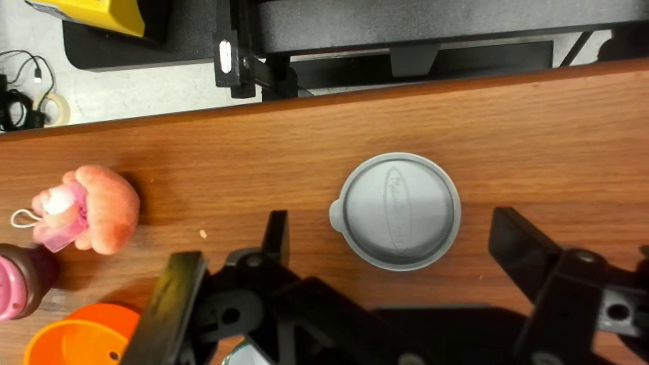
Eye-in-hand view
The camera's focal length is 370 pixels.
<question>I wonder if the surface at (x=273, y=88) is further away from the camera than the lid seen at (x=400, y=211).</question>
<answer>Yes.</answer>
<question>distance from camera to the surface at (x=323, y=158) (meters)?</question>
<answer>0.214</answer>
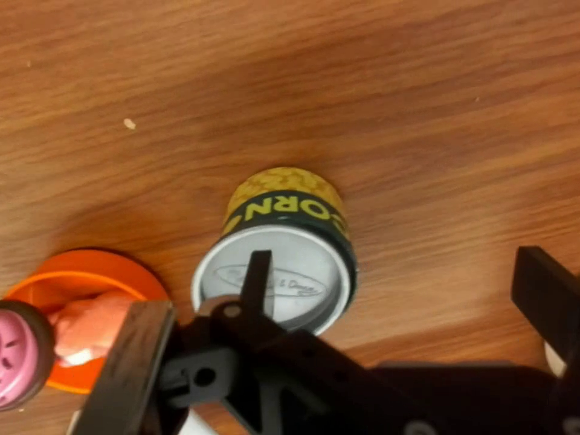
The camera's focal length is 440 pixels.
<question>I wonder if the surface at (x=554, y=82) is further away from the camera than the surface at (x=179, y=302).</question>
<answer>No.</answer>
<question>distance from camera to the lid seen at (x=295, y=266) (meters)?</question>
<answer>0.187</answer>
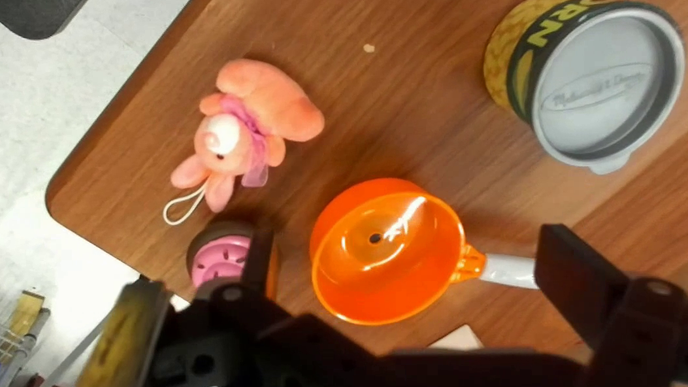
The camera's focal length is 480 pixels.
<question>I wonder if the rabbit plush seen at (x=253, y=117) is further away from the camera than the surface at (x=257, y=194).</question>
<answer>No.</answer>
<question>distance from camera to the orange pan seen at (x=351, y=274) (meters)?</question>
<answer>0.294</answer>
